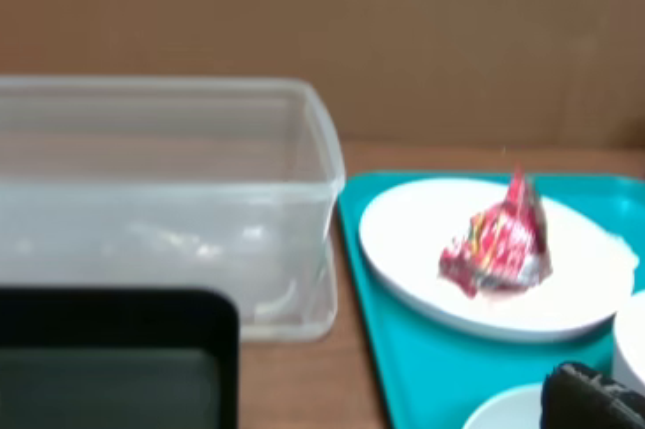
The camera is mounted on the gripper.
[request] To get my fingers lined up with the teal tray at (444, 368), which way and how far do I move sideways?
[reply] Right: 10.1 centimeters
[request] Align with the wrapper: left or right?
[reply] Right
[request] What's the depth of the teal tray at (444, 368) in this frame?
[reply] 33.2 centimeters
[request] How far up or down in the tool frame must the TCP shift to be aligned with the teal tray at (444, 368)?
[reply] Down: 17.1 centimeters
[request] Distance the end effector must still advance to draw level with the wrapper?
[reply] 23.3 centimeters
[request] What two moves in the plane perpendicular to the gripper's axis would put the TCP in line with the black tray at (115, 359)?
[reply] Left: 8.9 centimeters and down: 16.4 centimeters
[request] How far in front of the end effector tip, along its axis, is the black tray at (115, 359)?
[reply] 18.0 centimeters
